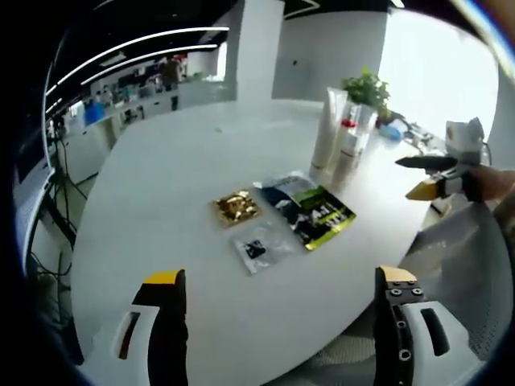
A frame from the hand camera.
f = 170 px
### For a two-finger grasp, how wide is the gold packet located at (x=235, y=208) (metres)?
0.064 m.

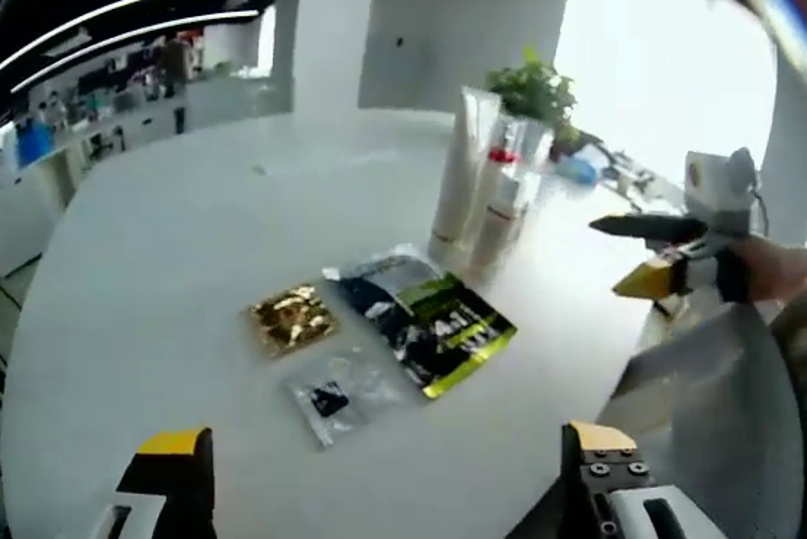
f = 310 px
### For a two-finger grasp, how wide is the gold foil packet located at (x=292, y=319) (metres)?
0.063 m.

